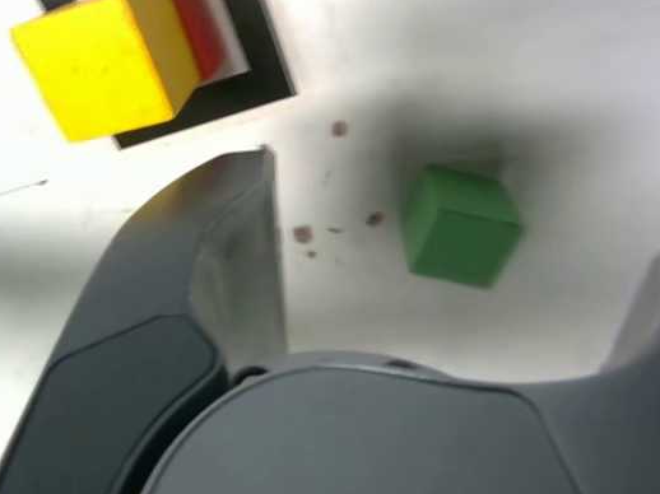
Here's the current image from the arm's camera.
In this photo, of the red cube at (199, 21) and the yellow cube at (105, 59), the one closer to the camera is the yellow cube.
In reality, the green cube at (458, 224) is 5.7 cm wide.
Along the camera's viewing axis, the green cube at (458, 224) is 21.9 cm out.
